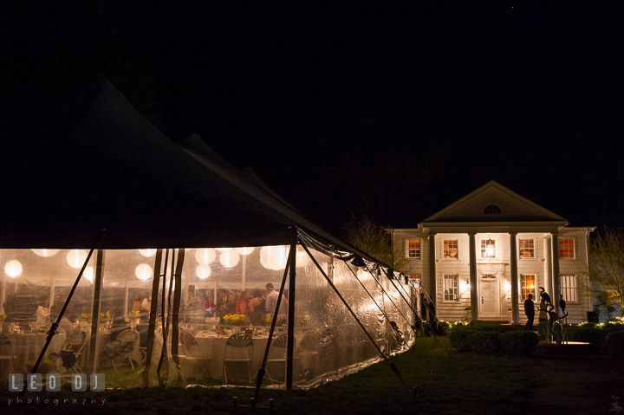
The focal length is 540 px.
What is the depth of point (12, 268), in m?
7.543
